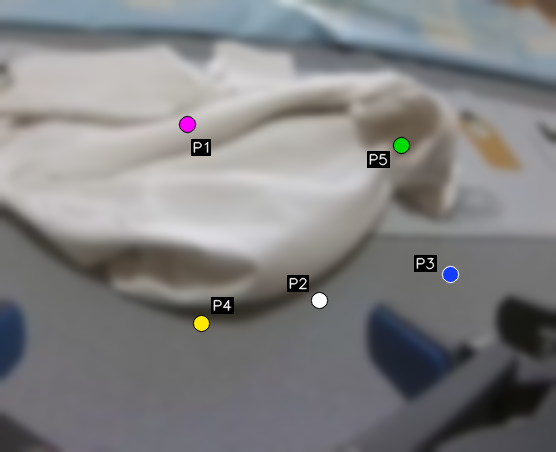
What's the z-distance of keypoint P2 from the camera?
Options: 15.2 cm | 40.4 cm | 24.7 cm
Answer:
40.4 cm
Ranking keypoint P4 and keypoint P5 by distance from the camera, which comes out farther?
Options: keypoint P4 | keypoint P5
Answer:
keypoint P5
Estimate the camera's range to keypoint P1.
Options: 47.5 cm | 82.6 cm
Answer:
47.5 cm
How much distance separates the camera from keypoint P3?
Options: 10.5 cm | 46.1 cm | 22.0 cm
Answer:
46.1 cm
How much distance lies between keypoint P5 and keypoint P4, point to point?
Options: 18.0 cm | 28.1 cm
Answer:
28.1 cm
